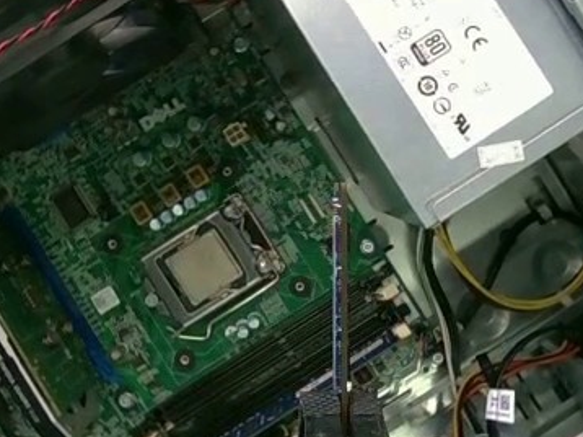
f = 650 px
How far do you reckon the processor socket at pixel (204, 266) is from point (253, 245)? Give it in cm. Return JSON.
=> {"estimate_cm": 2.9}
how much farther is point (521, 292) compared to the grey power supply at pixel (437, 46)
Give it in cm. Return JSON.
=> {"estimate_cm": 15.5}
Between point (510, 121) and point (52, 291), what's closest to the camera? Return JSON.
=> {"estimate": "point (510, 121)"}
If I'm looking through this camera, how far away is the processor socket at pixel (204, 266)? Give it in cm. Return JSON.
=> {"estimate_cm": 35.4}
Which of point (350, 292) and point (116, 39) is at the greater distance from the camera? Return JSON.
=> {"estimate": "point (350, 292)"}
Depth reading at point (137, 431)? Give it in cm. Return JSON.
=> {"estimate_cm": 35.7}
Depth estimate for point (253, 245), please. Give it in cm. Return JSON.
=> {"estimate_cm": 35.5}
